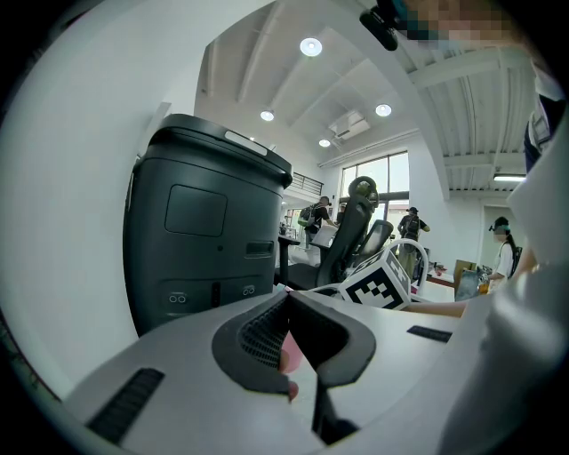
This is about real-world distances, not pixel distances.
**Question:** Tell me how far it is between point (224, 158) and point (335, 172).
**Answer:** 7129 mm

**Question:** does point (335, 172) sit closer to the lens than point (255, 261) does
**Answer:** no

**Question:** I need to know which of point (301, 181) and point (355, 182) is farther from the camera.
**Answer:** point (301, 181)

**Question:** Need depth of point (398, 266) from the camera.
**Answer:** 157 mm

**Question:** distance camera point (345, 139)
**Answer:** 5365 mm

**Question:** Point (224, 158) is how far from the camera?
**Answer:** 345 mm

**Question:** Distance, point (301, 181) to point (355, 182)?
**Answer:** 6212 mm

